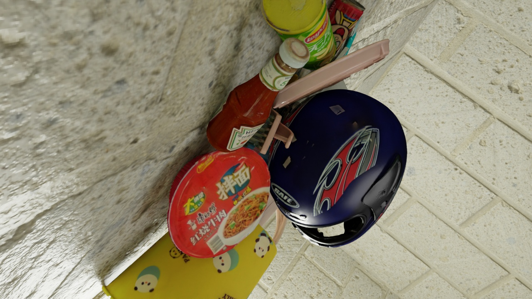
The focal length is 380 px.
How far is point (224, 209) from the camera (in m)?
0.588
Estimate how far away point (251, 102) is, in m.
0.461
